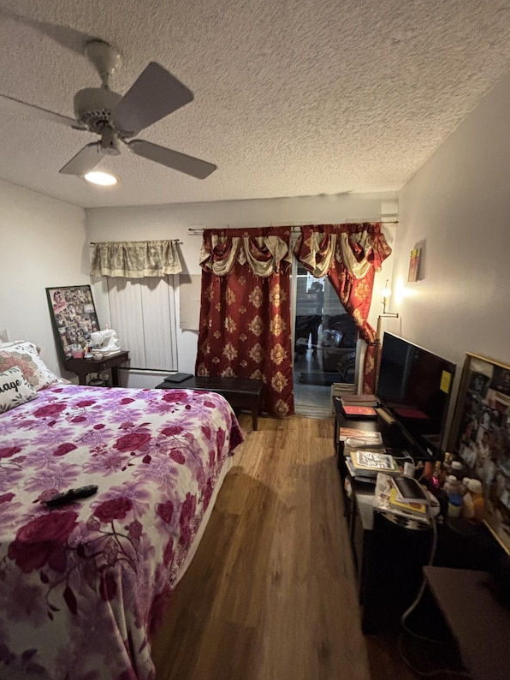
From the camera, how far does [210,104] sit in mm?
1577

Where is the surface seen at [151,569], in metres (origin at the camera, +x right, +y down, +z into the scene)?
(-0.37, 0.81, 1.02)

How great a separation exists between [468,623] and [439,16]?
1.97 m

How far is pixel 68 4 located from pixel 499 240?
73.6 inches

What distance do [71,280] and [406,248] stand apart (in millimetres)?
3626

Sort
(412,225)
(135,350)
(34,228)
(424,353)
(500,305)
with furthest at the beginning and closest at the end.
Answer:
(135,350) → (34,228) → (412,225) → (424,353) → (500,305)

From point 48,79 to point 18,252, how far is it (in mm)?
2040

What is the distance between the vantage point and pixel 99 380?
3701mm

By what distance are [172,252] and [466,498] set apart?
336cm

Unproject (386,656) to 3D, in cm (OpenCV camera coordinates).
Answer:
(54, 130, 121)

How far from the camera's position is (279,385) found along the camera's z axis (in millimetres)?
3389

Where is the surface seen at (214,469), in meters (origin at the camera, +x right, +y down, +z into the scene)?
(-0.24, 0.78, 1.75)

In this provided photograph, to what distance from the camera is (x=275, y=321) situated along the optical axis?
10.9ft

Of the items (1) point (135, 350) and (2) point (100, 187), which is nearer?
(2) point (100, 187)

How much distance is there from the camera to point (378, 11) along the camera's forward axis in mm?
1071

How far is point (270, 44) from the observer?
121cm

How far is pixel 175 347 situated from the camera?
3.76 meters

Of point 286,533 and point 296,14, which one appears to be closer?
point 296,14

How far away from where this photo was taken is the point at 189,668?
3.77ft

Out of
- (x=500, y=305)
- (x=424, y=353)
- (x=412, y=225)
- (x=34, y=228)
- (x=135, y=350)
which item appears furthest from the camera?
(x=135, y=350)

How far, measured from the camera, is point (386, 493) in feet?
4.44

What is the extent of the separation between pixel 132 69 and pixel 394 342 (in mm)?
2214
